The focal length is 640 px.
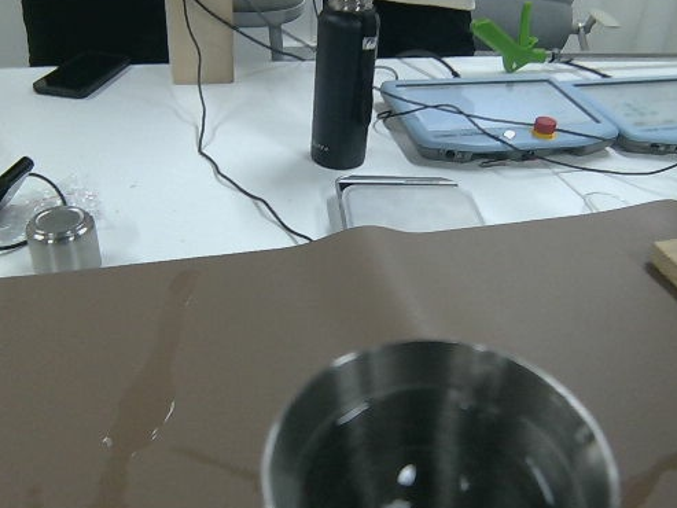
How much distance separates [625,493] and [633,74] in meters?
1.01

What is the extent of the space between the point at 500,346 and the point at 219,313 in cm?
17.9

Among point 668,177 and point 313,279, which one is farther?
point 668,177

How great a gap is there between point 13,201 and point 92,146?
0.503ft

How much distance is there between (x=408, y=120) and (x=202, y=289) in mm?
520

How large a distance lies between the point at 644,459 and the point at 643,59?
1085 millimetres

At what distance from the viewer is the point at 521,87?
3.267ft

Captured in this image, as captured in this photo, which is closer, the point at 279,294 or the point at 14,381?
the point at 14,381

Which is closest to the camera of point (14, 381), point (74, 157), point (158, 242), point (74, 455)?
point (74, 455)

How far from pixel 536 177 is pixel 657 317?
0.41m

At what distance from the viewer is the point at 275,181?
76.5cm

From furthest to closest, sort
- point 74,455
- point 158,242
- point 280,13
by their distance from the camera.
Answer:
point 280,13 > point 158,242 > point 74,455

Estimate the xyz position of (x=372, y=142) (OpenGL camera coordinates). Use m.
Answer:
(0.047, 0.153, -0.869)

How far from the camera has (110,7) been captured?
1182 millimetres

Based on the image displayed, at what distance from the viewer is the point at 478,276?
45.9 centimetres

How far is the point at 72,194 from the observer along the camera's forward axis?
2.335 ft

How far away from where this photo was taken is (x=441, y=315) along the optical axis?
42.1cm

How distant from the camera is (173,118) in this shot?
34.90 inches

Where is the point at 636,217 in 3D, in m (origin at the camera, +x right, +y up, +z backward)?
(0.255, 0.031, -0.537)

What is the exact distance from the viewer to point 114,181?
0.74 meters

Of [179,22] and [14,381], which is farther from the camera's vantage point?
[179,22]

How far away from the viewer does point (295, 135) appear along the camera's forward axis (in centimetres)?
86.9

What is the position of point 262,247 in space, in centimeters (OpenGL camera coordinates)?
(-7.7, 0.6, -65.4)
